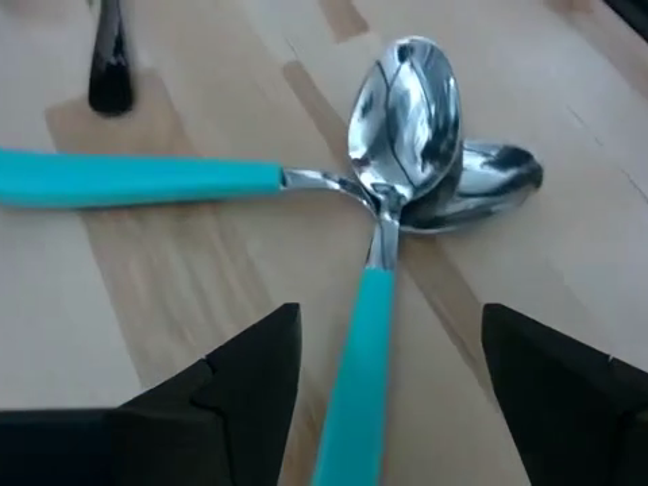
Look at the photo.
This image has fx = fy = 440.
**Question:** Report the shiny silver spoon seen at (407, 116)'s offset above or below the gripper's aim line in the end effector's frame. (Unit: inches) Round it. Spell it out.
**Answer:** Up: two inches

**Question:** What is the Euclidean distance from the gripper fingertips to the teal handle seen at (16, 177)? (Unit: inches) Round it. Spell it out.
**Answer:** Five inches

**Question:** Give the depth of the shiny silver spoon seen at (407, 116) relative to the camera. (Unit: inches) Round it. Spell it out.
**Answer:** Five inches

